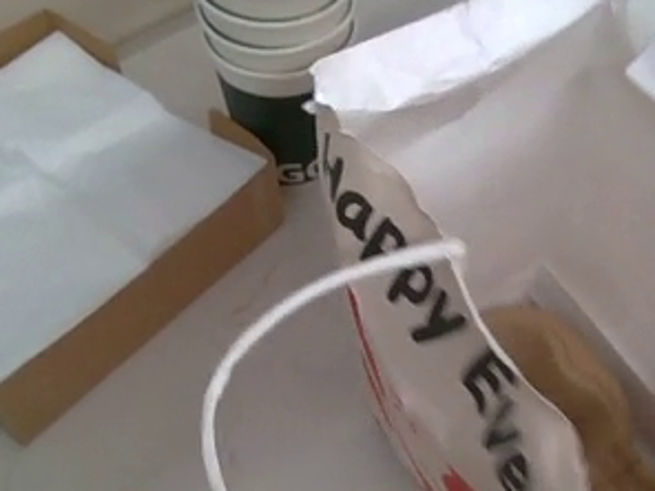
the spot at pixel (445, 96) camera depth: 0.281 metres
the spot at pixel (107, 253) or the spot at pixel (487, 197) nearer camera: the spot at pixel (487, 197)
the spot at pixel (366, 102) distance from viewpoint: 0.265 metres
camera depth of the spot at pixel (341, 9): 0.480 metres
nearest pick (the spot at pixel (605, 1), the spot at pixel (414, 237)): the spot at pixel (414, 237)
